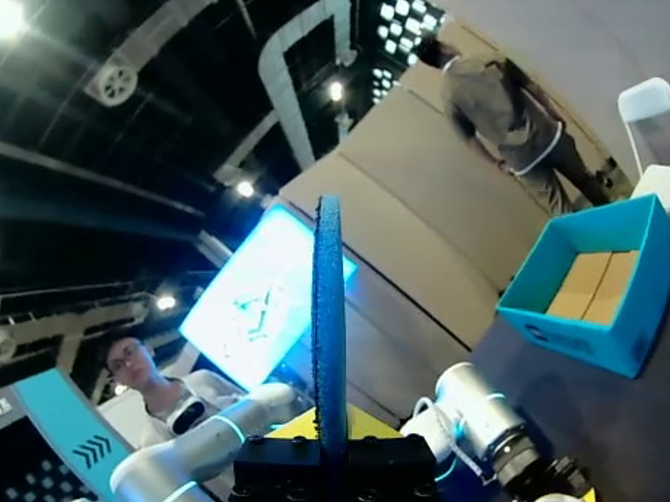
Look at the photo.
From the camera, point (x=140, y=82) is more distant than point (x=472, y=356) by 2.15 m.
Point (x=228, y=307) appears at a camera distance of 1.78 m.
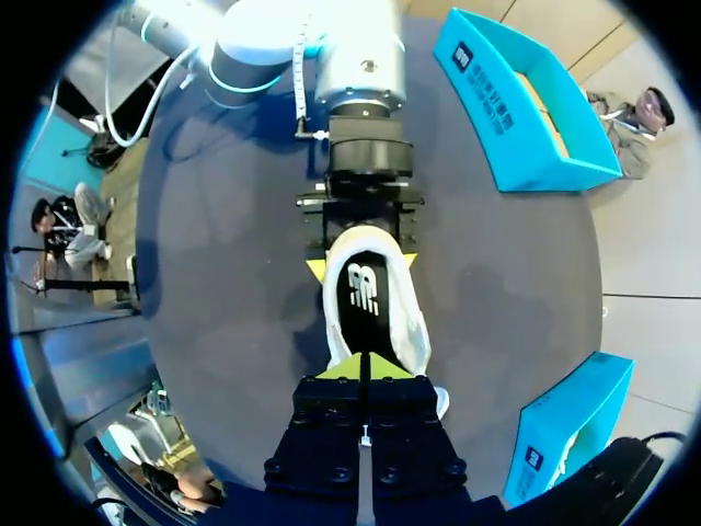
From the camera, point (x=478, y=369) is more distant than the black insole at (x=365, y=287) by 0.05 m.
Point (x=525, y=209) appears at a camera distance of 0.32 m.
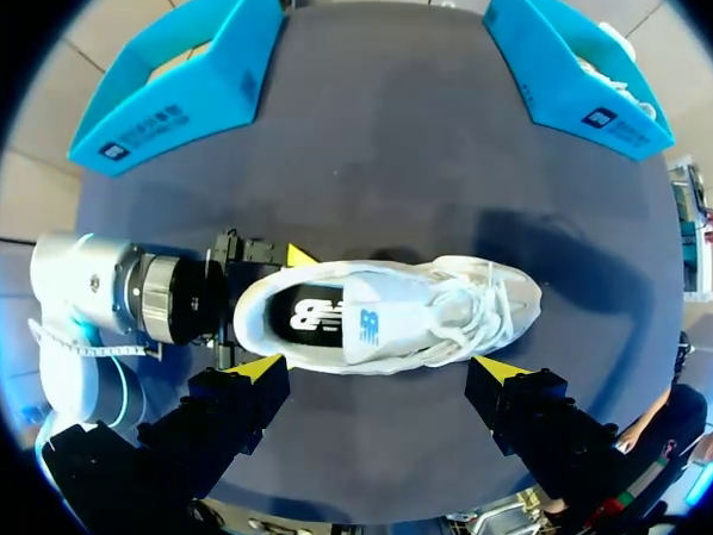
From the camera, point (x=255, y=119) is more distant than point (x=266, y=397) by 0.20 m.
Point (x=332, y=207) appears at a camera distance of 0.27 m.
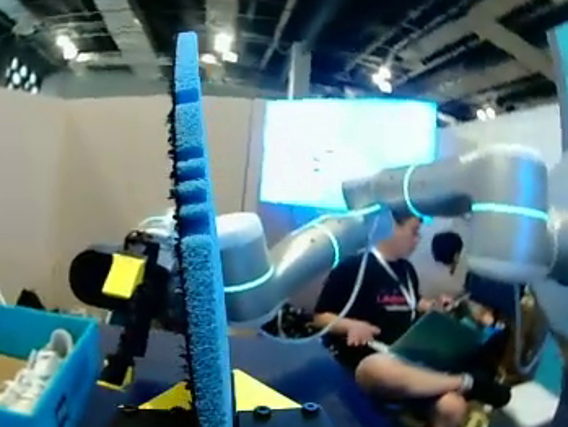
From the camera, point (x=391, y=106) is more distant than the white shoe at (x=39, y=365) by 1.34 m.
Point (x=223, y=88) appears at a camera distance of 6.80 m.
